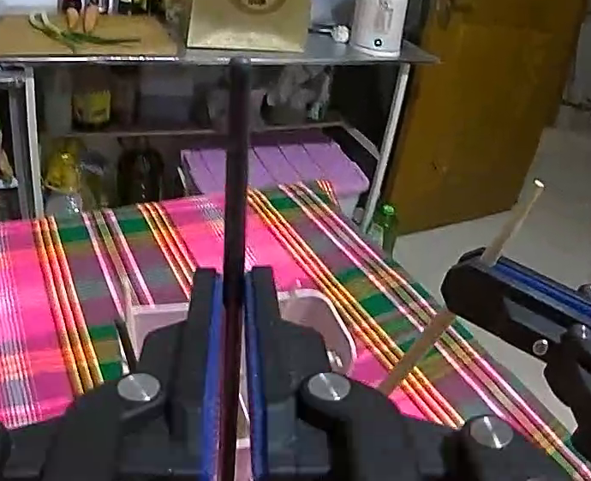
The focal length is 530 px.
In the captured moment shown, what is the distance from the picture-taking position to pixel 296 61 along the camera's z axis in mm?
1220

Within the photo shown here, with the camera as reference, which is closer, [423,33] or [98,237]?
[98,237]

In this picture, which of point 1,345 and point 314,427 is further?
point 1,345

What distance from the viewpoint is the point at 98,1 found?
4.273 ft

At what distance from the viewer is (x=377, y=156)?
1583mm

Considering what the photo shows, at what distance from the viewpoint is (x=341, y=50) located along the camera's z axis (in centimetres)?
132.0

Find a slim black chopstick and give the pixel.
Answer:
[235, 172]

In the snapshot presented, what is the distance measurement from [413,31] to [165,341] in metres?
1.455

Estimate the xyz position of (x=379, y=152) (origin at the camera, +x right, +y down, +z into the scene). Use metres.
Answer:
(0.258, -0.261, 1.575)

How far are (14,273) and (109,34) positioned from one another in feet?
2.647

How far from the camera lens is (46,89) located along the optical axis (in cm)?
129.8

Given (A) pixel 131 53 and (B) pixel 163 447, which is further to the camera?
(A) pixel 131 53

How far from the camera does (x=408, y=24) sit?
4.419ft

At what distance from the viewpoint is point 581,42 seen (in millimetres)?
3093

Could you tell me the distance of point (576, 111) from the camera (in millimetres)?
3325

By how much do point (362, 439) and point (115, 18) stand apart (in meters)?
1.396

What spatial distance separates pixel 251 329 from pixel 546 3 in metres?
1.986

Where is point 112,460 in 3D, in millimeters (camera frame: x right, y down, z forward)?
(-25, 32, 68)
